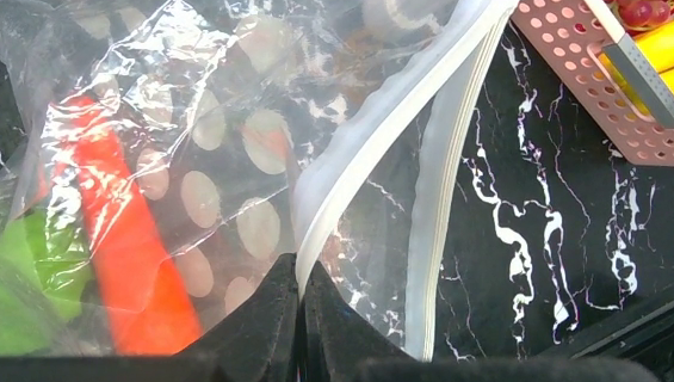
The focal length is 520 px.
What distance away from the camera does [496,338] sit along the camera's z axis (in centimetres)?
41.8

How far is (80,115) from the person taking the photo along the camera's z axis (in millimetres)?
260

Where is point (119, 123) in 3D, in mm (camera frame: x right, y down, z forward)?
(-112, -35, 260)

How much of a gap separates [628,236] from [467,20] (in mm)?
409

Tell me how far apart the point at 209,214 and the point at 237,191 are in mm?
19

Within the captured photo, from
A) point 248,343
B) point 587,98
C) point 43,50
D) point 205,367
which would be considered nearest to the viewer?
point 205,367

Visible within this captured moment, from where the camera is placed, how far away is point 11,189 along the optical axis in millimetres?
281

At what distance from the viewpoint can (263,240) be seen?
244mm

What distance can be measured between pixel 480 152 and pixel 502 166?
0.078 feet

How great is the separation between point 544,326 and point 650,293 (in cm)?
12.1

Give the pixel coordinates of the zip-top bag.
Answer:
[205,82]

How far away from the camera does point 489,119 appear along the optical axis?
0.408m

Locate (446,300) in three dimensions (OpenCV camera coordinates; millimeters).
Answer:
(84, 84, 400)

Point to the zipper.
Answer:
(404,121)

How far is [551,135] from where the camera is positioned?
0.430 meters

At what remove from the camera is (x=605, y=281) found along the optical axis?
1.498 ft

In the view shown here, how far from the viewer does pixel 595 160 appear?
0.448m

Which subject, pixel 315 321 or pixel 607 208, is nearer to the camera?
pixel 315 321

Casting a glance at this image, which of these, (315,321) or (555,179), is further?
(555,179)
